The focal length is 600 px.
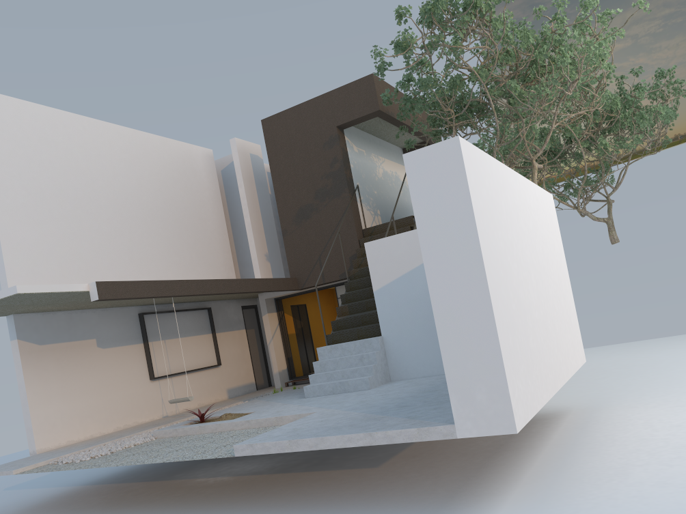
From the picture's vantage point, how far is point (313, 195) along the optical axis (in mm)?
12673

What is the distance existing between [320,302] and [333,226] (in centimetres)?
374

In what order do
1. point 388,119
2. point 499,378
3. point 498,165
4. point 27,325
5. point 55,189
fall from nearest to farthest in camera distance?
point 499,378
point 498,165
point 27,325
point 55,189
point 388,119

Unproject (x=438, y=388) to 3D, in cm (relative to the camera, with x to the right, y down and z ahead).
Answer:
(120, 163, 739)

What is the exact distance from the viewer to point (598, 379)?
1058 cm

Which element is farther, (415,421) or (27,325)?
(27,325)

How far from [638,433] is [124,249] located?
362 inches

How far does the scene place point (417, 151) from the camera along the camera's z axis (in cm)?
499

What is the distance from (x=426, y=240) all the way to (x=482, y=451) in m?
3.17

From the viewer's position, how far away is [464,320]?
15.6ft

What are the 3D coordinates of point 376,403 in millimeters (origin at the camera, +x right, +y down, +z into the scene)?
(392, 1733, 7005)

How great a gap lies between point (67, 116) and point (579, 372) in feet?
35.5

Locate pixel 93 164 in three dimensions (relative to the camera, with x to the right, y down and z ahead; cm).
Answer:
(-462, -169, 1136)

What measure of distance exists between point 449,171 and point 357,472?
3.87 meters

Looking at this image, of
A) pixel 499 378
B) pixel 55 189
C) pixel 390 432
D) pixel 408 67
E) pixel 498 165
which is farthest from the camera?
pixel 55 189

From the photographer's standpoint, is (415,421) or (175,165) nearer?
(415,421)

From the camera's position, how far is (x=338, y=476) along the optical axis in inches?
271

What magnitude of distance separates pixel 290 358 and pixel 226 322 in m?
1.68

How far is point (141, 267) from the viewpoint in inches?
463

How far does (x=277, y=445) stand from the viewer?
5.59 m

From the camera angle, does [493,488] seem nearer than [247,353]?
Yes

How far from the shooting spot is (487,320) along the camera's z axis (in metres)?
4.67

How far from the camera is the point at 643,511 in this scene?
4153mm
